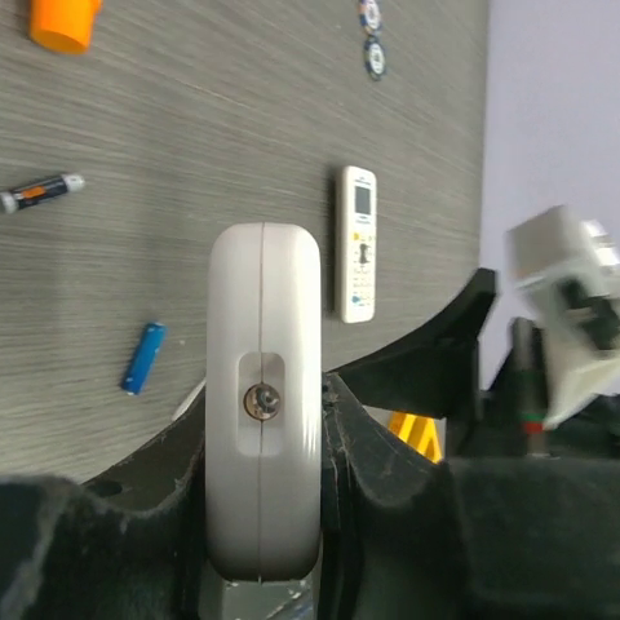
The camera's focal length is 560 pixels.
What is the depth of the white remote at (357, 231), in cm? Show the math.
True span ~ 13.1 cm
Opposite edges: (357, 167), (357, 322)
Apparent span = 322 - 167 = 155 px
Distance = focal length * true span / apparent span = 560 * 13.1 / 155 = 47.3 cm
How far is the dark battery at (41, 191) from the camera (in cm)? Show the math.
True span ~ 4.1 cm
Opposite edges: (1, 203), (82, 180)
Apparent span = sqrt((82 - 1)**2 + (203 - 180)**2) = 84 px
Distance = focal length * true span / apparent span = 560 * 4.1 / 84 = 27.3 cm
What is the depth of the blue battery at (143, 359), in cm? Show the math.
True span ~ 4.2 cm
Opposite edges: (129, 393), (159, 323)
Apparent span = sqrt((159 - 129)**2 + (393 - 323)**2) = 76 px
Distance = focal length * true span / apparent span = 560 * 4.2 / 76 = 30.9 cm
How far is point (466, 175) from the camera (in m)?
0.766
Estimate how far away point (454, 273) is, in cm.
73.8
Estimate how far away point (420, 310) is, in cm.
65.0
